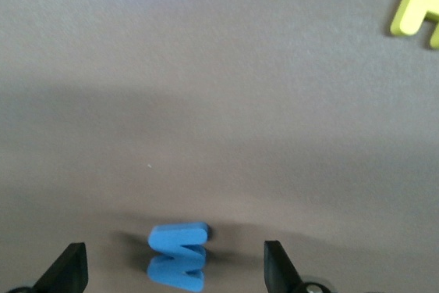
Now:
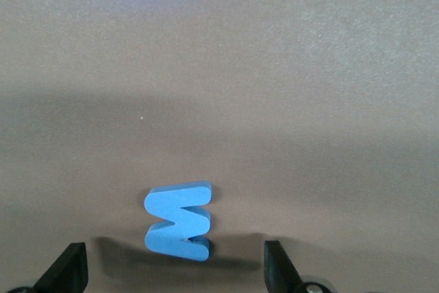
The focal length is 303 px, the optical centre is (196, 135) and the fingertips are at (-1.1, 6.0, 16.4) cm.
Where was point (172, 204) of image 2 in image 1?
[173, 241]
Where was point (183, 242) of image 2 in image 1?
[181, 274]
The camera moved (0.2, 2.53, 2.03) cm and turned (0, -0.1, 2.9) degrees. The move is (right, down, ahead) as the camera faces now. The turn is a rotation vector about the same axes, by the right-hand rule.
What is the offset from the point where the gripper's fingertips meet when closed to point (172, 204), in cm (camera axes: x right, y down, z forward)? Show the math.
Match in image 1: (173, 241)
Lens distortion: small
With the camera's turn undone = (173, 241) rotated by (0, 0.1, -2.9) degrees = (179, 242)
Shift in y = 242 - 204 = 38 px
Pixels from centre = 242 - 135 = 107 px
Depth = (focal length · move down - pixels from centre · move ahead) / shift = (303 · 2.53 - 107 · 2.03) / 38 = (766.59 - 217.21) / 38 = 549.38 / 38 = 14.5 cm
Right of the camera = (x - centre x) · depth / focal length = (172 - 196) · 14.5 / 303 = -1.1 cm
Down from the camera = (y - centre y) · depth / focal length = (204 - 135) · 14.5 / 303 = 3.3 cm
Offset = (right, down, depth) - fingertips = (-1.1, 3.3, 14.5) - (-1.1, 6.0, 16.4) = (0.0, -2.7, -1.9) cm
Between the fingers? no
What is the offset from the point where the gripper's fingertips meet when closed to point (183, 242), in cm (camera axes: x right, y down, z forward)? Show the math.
Match in image 1: (181, 274)
Lens distortion: small
With the camera's turn undone = (181, 274) rotated by (0, 0.1, -2.9) degrees = (189, 275)
Shift in y = 275 - 242 = 33 px
Pixels from centre = 275 - 135 = 140 px
Depth = (focal length · move down - pixels from centre · move ahead) / shift = (303 · 2.53 - 140 · 2.03) / 33 = (766.59 - 284.2) / 33 = 482.39 / 33 = 14.6 cm
Right of the camera = (x - centre x) · depth / focal length = (183 - 196) · 14.6 / 303 = -0.6 cm
Down from the camera = (y - centre y) · depth / focal length = (242 - 135) · 14.6 / 303 = 5.2 cm
Offset = (right, down, depth) - fingertips = (-0.6, 5.2, 14.6) - (-1.1, 6.0, 16.4) = (0.5, -0.8, -1.8) cm
Between the fingers? yes
